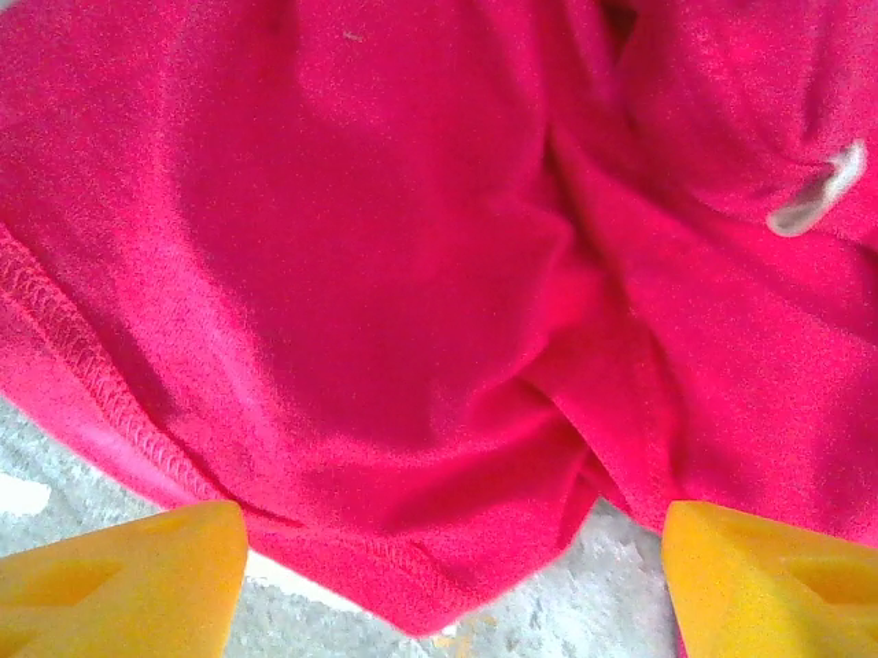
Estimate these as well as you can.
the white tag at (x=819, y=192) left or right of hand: right
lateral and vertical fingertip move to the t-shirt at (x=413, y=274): left by 1 centimeter and up by 3 centimeters
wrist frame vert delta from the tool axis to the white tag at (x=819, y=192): up by 5 centimeters
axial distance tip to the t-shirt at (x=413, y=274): 5 centimeters
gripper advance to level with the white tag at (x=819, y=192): 5 centimeters
